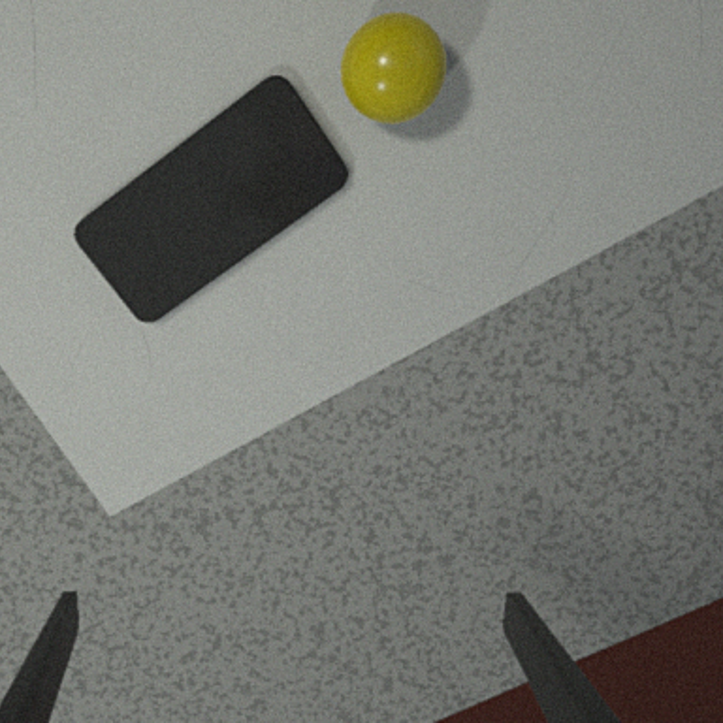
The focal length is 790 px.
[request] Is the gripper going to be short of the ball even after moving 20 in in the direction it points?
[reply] No.
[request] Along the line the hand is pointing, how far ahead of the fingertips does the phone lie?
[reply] Approximately 11.4 in.
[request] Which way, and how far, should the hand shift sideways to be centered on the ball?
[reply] Just about 2.3 in to the right.
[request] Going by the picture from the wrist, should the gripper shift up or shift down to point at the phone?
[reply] Direction: up.
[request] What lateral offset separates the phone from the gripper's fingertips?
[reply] Approximately 1.1 in to the left.
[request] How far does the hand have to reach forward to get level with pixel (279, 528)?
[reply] That'd be 12.0 in.
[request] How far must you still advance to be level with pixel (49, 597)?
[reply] About 12.2 in.
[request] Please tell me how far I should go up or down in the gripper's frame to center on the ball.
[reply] A correction of 4.9 in up.
